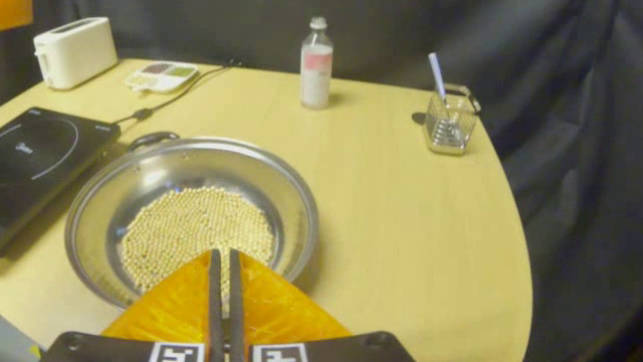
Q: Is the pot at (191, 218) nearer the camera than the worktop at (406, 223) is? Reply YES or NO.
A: YES.
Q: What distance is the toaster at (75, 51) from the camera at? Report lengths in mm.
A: About 527mm.
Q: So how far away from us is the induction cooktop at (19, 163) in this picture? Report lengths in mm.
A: About 309mm.
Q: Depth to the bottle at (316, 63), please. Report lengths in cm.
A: About 56.9cm.
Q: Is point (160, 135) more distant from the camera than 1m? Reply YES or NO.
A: NO.
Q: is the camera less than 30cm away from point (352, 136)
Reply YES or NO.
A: NO.
